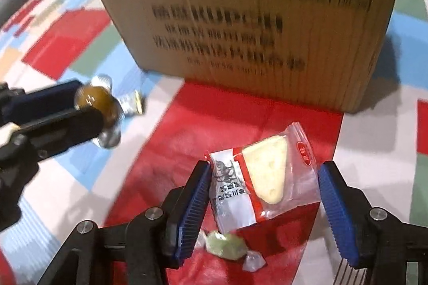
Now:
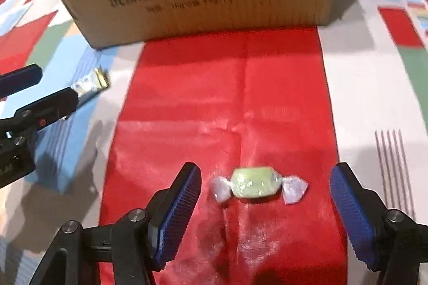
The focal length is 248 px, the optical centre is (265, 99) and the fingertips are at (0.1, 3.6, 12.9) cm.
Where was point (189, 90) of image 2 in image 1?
[206, 145]
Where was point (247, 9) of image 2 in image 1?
[276, 86]
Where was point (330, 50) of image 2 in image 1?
[346, 143]
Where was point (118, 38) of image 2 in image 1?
[162, 69]
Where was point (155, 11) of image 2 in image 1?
[193, 62]
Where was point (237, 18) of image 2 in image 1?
[267, 89]
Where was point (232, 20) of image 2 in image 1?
[262, 88]
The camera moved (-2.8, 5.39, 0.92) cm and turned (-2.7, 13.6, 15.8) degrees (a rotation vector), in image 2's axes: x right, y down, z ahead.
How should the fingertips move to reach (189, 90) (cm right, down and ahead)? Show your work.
Same point in image 1: (206, 145)
Lens distortion: small
Corrected for the turn = (206, 145) rotated by (2.7, -13.6, -15.8) degrees = (155, 160)
Shift in y = 160 - 90 = 70 px
Pixels from centre = 160 - 99 = 61 px
Depth = (focal length * move down - pixels from centre * move ahead) / shift = (248 * 5.39 - 61 * 0.92) / 70 = (1336.72 - 56.12) / 70 = 1280.6 / 70 = 18.3 cm
Right of the camera ≈ -5.8 cm
Down from the camera ≈ -0.7 cm
Offset = (right, down, depth) - fingertips = (-5.8, -0.7, 18.3) - (0.1, 3.6, 12.9) = (-5.9, -4.3, 5.4) cm
Would closing now pinch that exact spot? no
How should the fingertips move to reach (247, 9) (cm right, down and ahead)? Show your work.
Same point in image 1: (276, 86)
Lens distortion: small
Corrected for the turn = (276, 86) rotated by (2.7, -13.6, -15.8) degrees = (211, 80)
Shift in y = 80 - 9 = 71 px
Pixels from centre = 80 - 99 = -19 px
Depth = (focal length * move down - pixels from centre * move ahead) / shift = (248 * 5.39 - (-19) * 0.92) / 71 = (1336.72 - (-17.48)) / 71 = 1354.2 / 71 = 19.1 cm
Right of the camera ≈ -1.5 cm
Down from the camera ≈ -7.3 cm
Offset = (right, down, depth) - fingertips = (-1.5, -7.3, 19.1) - (0.1, 3.6, 12.9) = (-1.6, -10.9, 6.2) cm
Would closing now pinch that exact spot? no
